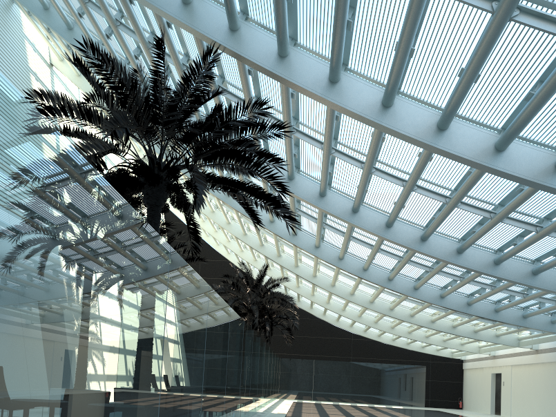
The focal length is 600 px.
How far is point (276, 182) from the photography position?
10203 millimetres

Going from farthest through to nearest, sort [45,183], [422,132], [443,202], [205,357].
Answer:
[443,202] > [422,132] > [205,357] > [45,183]

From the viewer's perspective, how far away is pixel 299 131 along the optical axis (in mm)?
13647

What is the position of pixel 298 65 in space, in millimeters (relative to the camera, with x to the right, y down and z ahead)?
(316, -2292, 10562)

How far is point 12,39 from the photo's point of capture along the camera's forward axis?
21.1m

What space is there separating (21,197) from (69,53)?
19870mm

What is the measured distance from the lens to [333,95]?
1039 centimetres

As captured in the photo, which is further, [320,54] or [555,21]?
[320,54]

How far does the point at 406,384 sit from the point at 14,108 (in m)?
37.1

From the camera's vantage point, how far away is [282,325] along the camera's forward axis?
3714 centimetres

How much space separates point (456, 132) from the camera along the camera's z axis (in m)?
10.1

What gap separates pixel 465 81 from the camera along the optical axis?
866 cm

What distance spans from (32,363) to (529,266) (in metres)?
14.4

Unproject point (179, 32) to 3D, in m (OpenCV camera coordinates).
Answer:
(-2.07, -3.60, 13.35)

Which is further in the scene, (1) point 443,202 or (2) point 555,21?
(1) point 443,202

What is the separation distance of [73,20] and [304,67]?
10.3 m

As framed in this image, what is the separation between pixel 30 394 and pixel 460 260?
13740 millimetres

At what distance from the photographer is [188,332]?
7.94 meters

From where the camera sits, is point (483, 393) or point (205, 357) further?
point (483, 393)

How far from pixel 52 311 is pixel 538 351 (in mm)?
26930

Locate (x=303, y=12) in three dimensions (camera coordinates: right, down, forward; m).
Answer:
(0.37, -2.90, 9.88)

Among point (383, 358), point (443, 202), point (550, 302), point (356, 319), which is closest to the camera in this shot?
point (443, 202)

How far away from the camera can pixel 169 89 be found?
8.94 m
